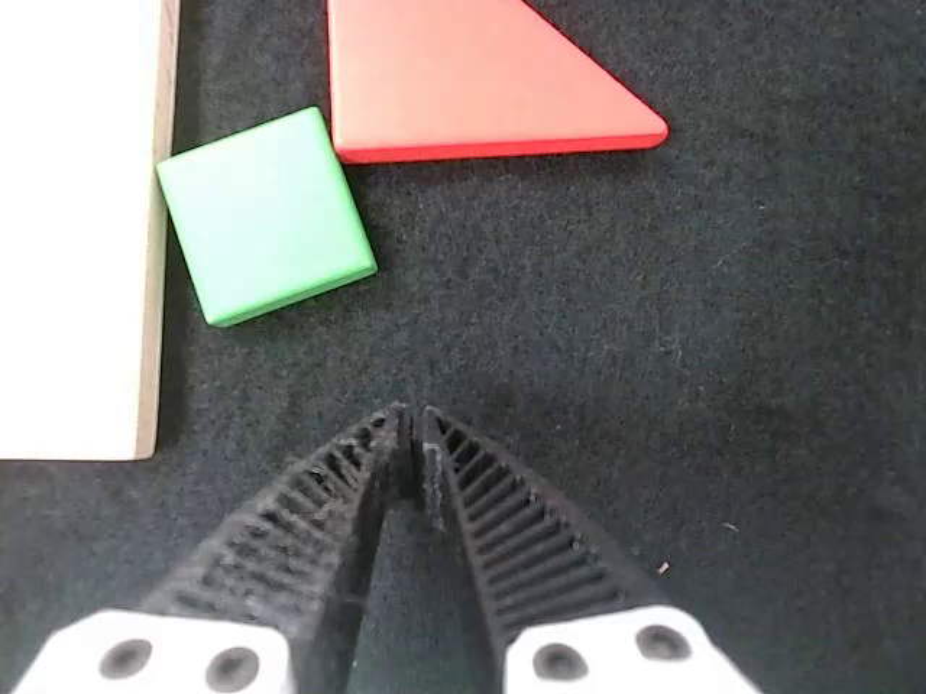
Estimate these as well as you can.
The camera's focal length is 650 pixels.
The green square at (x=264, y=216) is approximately 39 millimeters in width.
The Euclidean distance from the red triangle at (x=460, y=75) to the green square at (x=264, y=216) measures 54 millimeters.
